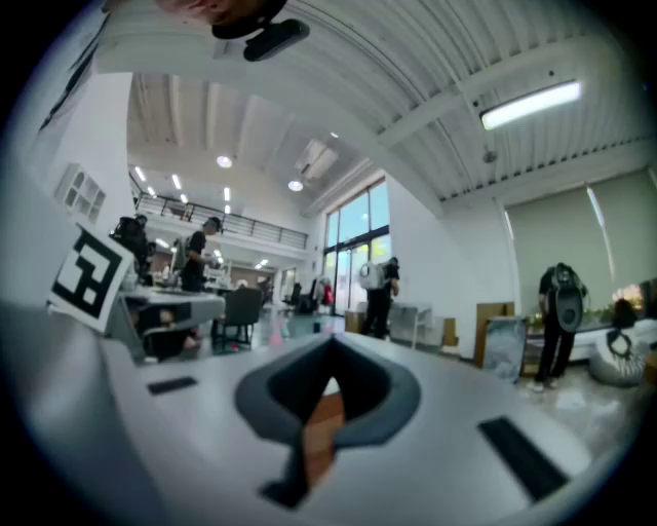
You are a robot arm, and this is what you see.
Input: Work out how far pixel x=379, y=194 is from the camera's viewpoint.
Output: 460.4 centimeters
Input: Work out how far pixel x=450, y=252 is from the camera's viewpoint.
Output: 240.0 centimeters
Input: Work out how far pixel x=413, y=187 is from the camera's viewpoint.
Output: 201.8 centimeters
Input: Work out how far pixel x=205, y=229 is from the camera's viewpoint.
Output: 184.2 centimeters
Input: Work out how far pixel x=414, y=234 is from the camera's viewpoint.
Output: 306.8 centimeters
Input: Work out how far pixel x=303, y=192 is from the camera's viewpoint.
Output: 724.3 centimeters
